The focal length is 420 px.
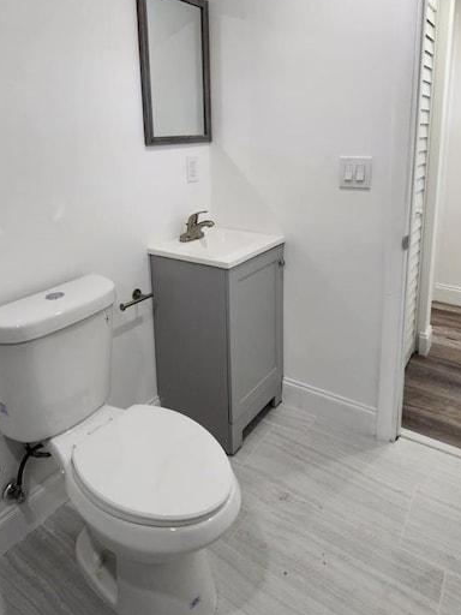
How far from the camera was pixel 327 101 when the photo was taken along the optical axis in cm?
156

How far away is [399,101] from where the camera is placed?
55.8 inches

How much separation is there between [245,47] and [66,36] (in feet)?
2.62

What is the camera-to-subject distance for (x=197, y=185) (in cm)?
192

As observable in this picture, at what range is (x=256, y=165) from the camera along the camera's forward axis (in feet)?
5.99

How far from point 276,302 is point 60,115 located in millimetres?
1175

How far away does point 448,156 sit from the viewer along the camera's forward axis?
2.92m

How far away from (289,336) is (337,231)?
0.57 metres

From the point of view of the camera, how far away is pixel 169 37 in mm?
1574

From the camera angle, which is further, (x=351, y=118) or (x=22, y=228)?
(x=351, y=118)

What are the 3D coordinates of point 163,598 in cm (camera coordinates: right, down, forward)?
(-18, 73, 125)

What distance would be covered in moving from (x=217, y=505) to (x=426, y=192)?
6.21 ft

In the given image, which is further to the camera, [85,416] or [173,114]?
[173,114]

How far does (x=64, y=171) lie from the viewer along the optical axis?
1335mm

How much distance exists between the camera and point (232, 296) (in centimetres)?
158

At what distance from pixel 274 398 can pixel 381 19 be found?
1.66 meters

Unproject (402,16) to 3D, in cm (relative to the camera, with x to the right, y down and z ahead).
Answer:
(61, -102, 131)

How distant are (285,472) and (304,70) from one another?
160cm

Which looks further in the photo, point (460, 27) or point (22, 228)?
point (460, 27)

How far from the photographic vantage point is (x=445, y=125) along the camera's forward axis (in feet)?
7.08

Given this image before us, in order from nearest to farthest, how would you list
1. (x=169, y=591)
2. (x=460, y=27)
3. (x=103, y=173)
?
(x=169, y=591) → (x=103, y=173) → (x=460, y=27)

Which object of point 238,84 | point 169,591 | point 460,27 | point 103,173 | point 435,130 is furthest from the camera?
point 460,27

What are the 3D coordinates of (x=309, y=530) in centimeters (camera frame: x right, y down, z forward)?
(26, 71, 157)
